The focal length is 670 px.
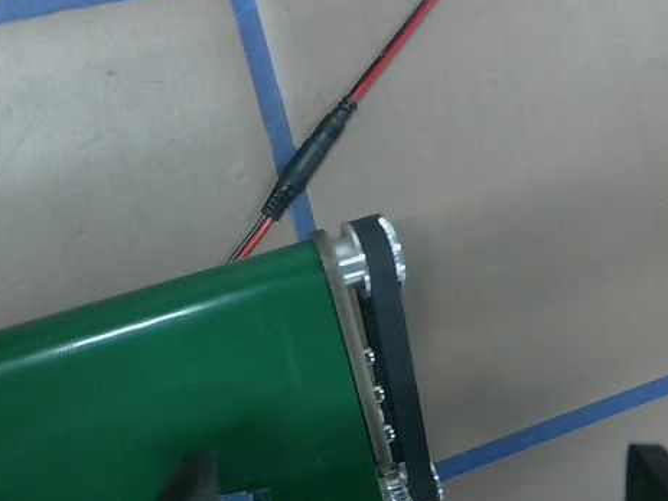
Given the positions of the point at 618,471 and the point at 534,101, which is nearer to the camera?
the point at 534,101

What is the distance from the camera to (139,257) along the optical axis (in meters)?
0.279

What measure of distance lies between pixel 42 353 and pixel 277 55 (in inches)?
5.87

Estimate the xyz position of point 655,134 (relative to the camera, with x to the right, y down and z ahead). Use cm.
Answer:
(15.7, -5.6, 31.9)

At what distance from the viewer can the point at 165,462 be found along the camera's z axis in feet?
0.710

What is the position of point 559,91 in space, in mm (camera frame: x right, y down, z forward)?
(105, -74, 306)

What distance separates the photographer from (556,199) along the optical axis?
12.29 inches

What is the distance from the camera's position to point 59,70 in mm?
265

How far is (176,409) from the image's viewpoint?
21.5 cm

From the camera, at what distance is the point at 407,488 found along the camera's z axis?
10.53 inches

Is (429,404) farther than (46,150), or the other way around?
(429,404)

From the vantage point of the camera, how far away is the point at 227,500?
21.9 cm

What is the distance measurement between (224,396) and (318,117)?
0.127 m

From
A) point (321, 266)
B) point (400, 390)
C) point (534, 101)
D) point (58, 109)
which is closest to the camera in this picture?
point (321, 266)

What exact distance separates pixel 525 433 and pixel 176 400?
182 mm

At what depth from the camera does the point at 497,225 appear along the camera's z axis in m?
0.308

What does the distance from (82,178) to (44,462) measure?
0.113 m

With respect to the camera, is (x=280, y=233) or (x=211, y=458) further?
(x=280, y=233)

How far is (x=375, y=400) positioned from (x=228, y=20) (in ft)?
0.537

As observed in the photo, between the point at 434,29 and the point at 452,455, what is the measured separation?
196 mm

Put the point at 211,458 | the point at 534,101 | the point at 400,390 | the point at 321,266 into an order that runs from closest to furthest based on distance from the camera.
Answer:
the point at 211,458 < the point at 321,266 < the point at 400,390 < the point at 534,101

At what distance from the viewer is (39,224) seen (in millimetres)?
270

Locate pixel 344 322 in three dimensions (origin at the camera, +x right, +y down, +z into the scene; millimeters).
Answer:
(3, 24, 222)
